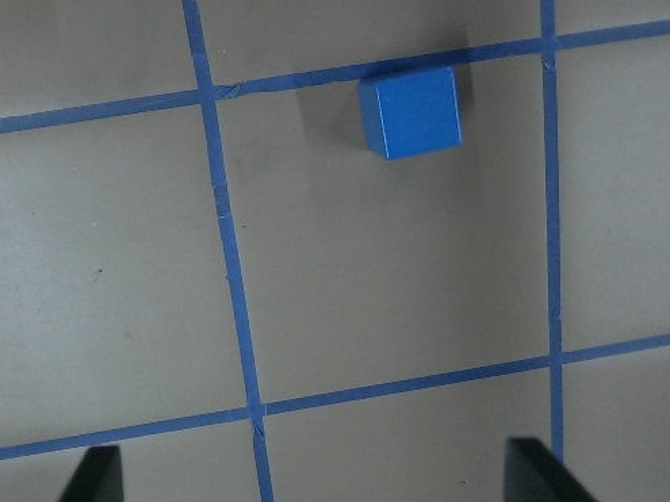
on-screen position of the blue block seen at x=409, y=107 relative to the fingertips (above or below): Above.
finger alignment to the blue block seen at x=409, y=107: 77 mm to the right, 111 mm up.
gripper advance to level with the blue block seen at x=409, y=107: 233 mm.
